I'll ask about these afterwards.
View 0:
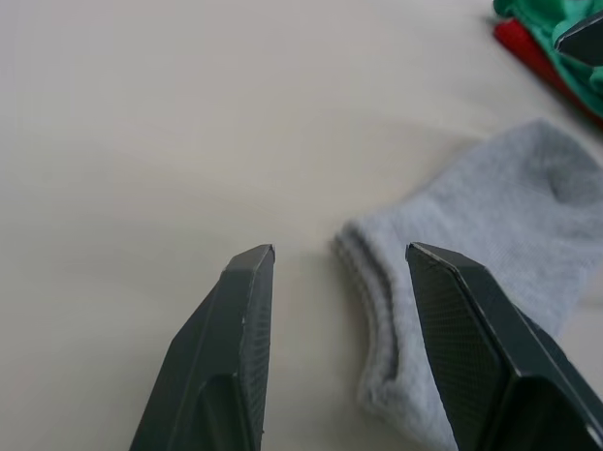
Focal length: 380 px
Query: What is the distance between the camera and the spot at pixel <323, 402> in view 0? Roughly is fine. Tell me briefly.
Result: Maybe 4 inches.
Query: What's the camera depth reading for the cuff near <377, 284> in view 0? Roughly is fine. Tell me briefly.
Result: About 4 inches from the camera.
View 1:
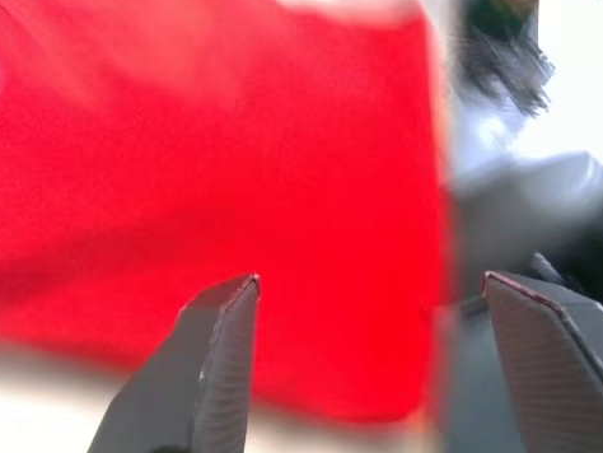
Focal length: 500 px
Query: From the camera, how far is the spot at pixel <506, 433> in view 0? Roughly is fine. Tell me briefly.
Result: That's 2 inches.
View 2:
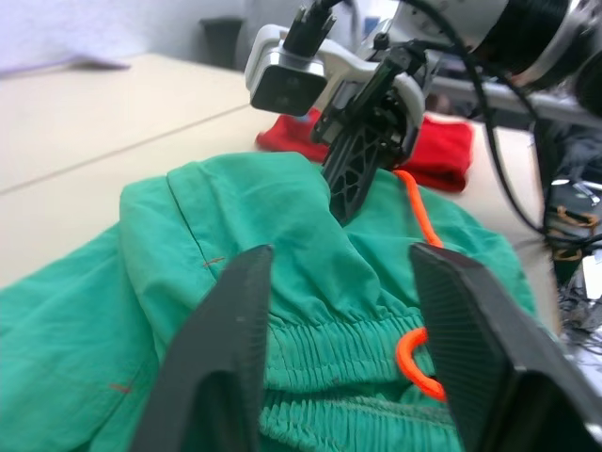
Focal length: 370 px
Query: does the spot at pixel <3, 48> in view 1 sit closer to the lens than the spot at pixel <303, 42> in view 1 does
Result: Yes.
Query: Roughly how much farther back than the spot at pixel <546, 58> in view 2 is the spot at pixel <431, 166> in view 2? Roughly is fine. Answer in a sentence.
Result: The spot at pixel <431, 166> in view 2 is farther by 4 inches.
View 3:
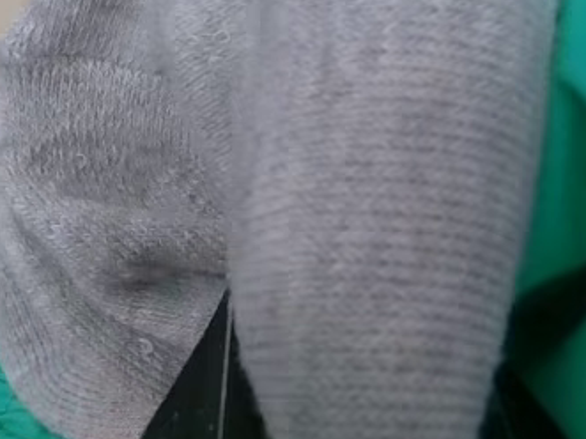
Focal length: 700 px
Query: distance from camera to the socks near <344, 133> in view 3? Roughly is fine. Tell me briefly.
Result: I'd say 2 inches.
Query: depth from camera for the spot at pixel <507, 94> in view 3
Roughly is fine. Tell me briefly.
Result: About 2 inches from the camera.
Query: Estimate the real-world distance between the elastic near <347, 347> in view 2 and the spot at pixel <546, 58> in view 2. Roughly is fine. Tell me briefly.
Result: It's about 10 inches.
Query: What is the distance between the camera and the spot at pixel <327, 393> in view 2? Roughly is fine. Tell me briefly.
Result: It's about 5 inches away.
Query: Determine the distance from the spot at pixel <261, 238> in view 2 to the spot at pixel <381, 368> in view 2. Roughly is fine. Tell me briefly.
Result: Straight line: 3 inches.
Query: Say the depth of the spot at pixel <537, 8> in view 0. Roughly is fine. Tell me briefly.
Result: Estimated at 13 inches.
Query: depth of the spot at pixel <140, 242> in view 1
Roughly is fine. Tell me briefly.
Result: Roughly 5 inches from the viewpoint.
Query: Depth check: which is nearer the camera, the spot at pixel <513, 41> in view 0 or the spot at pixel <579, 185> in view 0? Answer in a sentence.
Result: The spot at pixel <579, 185> in view 0 is closer to the camera.
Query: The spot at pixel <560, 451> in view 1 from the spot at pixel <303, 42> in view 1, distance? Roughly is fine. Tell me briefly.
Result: It's about 9 inches.
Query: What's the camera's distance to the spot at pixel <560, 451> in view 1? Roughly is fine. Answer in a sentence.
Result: The spot at pixel <560, 451> in view 1 sits about 3 inches away.
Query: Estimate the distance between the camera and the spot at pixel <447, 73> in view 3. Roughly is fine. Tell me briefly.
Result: Roughly 2 inches.
